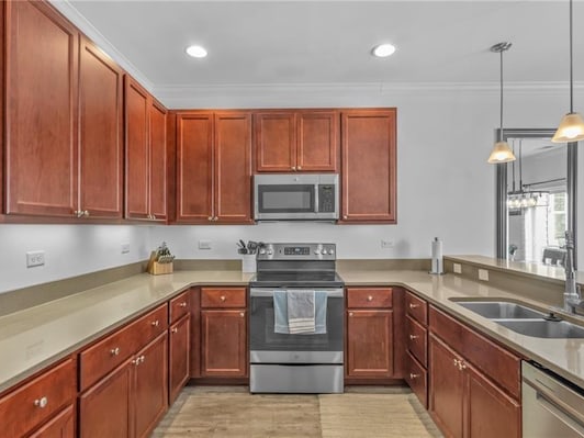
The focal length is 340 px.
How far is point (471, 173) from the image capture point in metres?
3.37

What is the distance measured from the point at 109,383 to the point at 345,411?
1.65m

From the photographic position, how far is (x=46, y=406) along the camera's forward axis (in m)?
1.21

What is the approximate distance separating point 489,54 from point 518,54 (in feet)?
0.77

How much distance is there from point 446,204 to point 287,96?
190cm

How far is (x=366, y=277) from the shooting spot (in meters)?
2.99

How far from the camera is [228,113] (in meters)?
3.17

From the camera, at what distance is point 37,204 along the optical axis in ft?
4.95

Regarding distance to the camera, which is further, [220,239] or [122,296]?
[220,239]

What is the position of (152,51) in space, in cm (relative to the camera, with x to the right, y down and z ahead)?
(-107, -129, 265)

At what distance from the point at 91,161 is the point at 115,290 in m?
0.96

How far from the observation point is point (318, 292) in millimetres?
2697

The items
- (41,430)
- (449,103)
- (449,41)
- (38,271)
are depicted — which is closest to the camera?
(41,430)

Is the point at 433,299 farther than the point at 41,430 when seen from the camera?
Yes

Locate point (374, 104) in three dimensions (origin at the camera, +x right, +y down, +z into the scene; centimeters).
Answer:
(82, -112, 335)

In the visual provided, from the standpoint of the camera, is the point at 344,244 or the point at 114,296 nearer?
the point at 114,296

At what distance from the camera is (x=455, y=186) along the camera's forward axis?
3375 millimetres

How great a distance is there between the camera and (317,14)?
2174 millimetres

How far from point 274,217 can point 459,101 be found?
2160 millimetres

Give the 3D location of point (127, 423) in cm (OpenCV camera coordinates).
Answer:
(-84, 105, 178)

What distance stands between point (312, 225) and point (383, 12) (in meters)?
1.89

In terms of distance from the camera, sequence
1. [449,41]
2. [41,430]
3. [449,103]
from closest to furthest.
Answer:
[41,430] → [449,41] → [449,103]

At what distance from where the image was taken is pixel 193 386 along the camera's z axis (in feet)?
9.30
